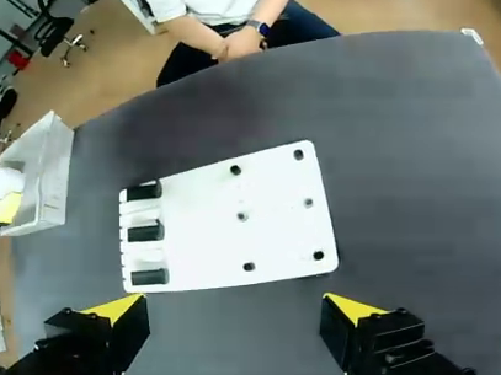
Q1. Please work out how wide the board is. Use centimetres.
A1. 16.1 cm

Q2. When you look at this photo, can you tell me which of the two, the board or the box, is positioned farther away from the camera that took it?
A2. the box

